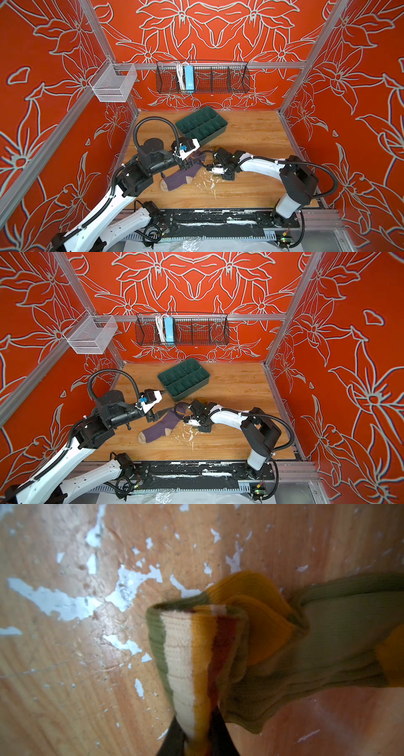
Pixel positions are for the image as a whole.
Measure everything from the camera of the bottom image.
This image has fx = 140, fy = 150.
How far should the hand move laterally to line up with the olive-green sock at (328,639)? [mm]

101 millimetres to the right, more or less.

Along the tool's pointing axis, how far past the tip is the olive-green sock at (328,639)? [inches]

Close to 1.2 inches.

